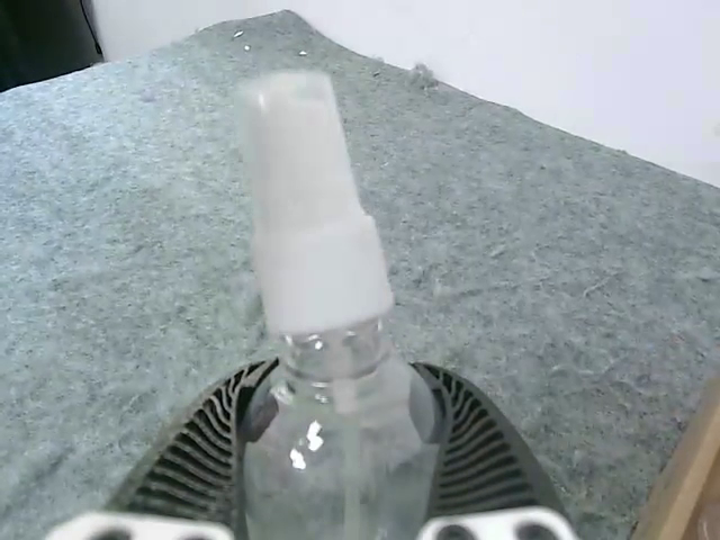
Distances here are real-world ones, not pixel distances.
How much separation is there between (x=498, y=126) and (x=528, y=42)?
2.67 inches

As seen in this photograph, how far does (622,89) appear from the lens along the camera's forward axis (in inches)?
15.01

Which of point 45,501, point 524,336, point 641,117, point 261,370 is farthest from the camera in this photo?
point 641,117

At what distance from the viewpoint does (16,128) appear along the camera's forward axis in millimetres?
438

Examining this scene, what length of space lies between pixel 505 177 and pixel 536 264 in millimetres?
91

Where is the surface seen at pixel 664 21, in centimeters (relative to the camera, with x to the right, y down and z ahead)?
(19.9, -16.8, 34.2)

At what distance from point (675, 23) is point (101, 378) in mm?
416

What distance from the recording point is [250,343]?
28.1cm

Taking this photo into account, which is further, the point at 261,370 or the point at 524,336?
the point at 524,336

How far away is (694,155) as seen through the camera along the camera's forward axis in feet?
1.235

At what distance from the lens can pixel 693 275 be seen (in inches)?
12.59

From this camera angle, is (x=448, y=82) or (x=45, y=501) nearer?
(x=45, y=501)

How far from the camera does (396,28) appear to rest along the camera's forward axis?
0.490 m

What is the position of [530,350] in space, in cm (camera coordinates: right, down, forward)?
(8.9, 4.4, 28.0)

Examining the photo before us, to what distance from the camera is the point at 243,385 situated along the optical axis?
0.109m

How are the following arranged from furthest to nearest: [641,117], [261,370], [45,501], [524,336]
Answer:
[641,117], [524,336], [45,501], [261,370]

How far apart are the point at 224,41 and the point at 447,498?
591 mm

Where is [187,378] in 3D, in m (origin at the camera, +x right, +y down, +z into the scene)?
(-0.095, 0.056, 0.266)

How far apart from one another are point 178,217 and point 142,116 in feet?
0.513

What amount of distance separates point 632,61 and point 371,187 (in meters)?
0.208

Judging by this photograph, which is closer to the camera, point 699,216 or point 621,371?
point 621,371

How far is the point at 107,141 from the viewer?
422 millimetres

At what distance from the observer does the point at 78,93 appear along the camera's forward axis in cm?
48.0
